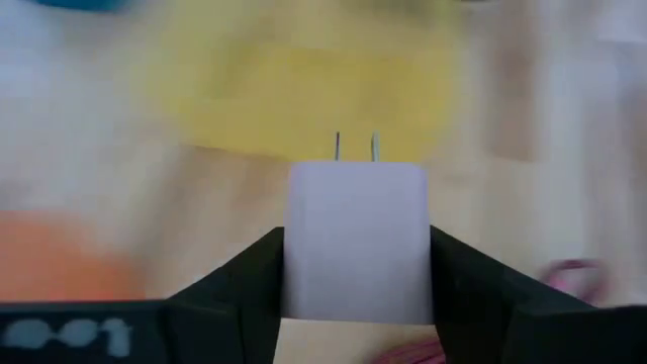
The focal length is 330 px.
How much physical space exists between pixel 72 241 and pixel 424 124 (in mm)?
260

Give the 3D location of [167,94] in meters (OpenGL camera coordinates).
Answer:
(-0.131, 0.075, -0.268)

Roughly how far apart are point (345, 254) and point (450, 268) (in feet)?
0.089

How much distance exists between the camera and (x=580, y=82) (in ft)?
0.853

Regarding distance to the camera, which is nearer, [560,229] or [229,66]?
[560,229]

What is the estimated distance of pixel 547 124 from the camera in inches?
9.63

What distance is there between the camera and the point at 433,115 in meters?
0.250

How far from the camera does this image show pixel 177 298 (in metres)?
0.062

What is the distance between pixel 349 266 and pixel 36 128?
29.9 cm

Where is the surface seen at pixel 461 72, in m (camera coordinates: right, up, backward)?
(0.111, 0.093, -0.268)

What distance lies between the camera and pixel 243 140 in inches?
9.68

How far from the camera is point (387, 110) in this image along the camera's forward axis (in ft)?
0.830

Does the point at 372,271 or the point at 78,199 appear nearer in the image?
the point at 372,271

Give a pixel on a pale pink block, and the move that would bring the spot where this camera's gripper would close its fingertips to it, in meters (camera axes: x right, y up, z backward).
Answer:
[356, 238], offset (-0.002, 0.005, 0.021)

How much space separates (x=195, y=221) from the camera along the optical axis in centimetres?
22.1

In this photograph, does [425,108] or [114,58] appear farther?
[114,58]

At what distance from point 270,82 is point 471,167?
16.9cm

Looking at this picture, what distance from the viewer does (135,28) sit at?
30.1 centimetres
